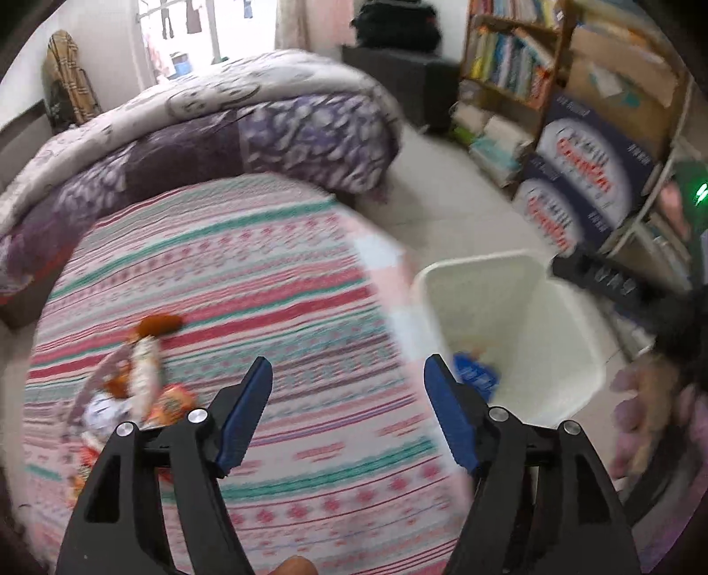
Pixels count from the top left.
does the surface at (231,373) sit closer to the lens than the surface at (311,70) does yes
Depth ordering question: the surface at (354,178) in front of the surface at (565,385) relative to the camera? no
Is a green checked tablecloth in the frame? no
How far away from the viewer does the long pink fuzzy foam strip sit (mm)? no long pink fuzzy foam strip in this image
